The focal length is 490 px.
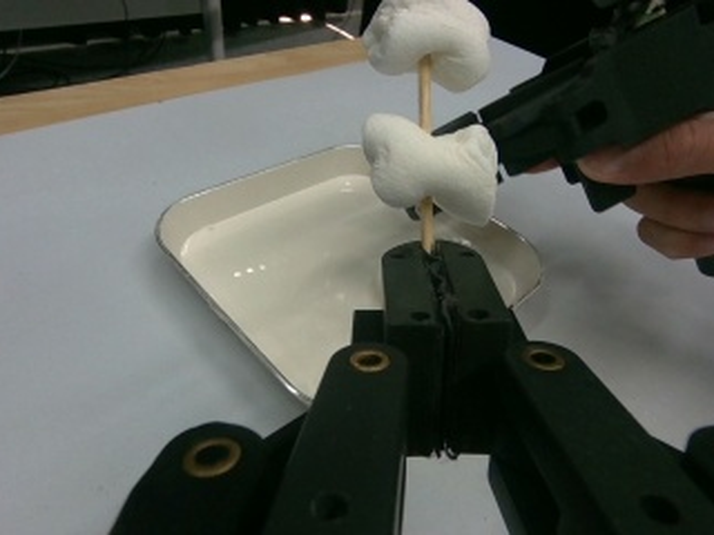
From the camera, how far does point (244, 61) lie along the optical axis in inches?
18.79

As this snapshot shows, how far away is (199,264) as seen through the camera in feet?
0.790

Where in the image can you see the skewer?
(425,219)

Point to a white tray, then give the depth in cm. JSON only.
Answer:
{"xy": [244, 210], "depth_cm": 27.2}

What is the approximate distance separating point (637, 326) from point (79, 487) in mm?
251

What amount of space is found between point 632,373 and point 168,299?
8.54 inches

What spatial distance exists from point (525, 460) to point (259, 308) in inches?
6.75

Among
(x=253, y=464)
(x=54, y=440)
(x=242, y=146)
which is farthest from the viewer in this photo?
(x=242, y=146)

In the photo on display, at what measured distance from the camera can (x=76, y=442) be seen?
173mm

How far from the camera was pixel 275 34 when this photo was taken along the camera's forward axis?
2.201 meters

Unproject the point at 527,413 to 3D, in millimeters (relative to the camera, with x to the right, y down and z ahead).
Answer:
(23, 19, 63)

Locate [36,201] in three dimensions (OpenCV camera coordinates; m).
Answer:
(-0.170, -0.035, 0.266)

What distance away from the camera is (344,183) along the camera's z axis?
11.95 inches

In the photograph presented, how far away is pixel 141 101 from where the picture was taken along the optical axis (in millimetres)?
394

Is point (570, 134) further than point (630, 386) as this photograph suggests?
No

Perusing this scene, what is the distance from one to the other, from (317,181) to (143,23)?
1891 millimetres

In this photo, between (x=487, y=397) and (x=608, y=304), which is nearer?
(x=487, y=397)

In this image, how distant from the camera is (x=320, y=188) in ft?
0.974

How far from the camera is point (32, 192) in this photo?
27.0 cm
